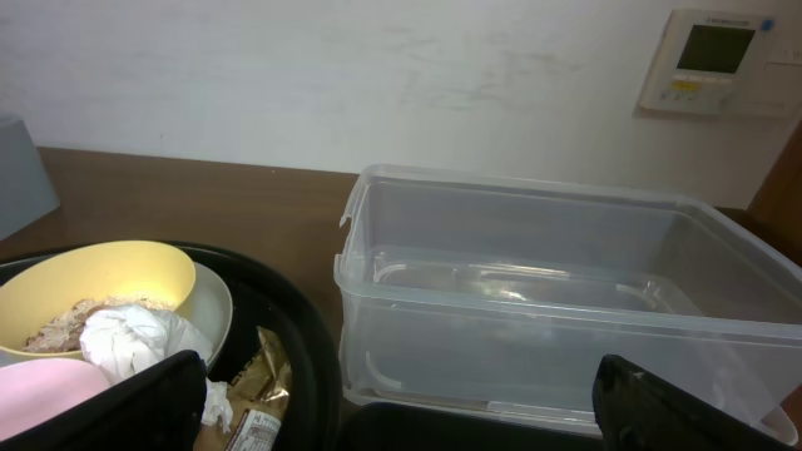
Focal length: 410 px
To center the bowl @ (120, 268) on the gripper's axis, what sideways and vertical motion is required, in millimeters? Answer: Left: 222 millimeters, then down: 94 millimeters
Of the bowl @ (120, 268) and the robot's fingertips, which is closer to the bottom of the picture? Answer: The robot's fingertips
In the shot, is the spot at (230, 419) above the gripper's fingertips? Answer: No
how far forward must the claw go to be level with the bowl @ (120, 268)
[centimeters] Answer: 20.4 centimeters
